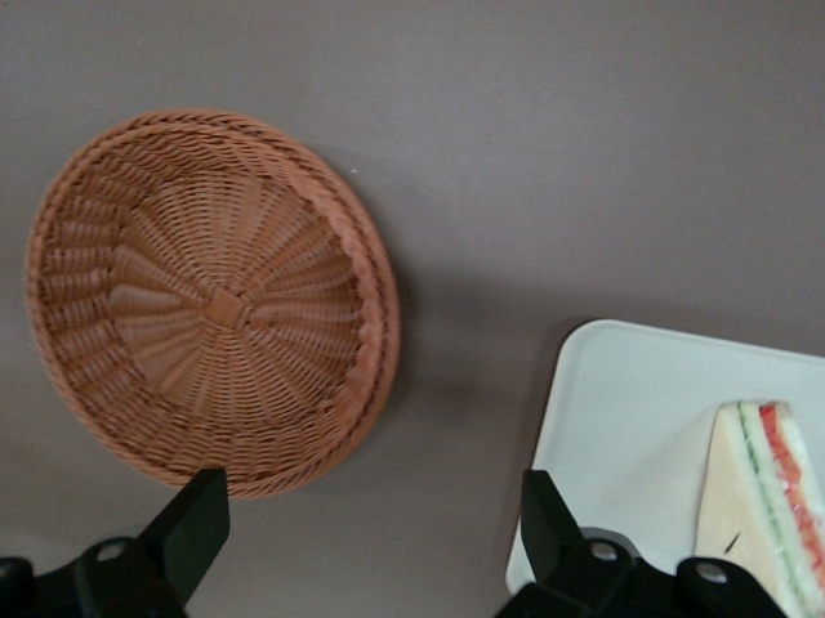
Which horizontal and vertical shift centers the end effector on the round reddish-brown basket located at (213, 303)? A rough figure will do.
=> 6in to the left, 1in up
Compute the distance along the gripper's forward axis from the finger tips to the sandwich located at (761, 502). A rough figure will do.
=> Around 6in
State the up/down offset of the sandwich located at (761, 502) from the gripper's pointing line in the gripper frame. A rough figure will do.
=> 4in down
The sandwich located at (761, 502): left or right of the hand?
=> Right
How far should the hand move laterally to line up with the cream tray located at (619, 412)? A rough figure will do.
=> 7in to the right
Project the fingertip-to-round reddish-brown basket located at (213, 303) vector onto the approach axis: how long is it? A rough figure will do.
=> Around 10in
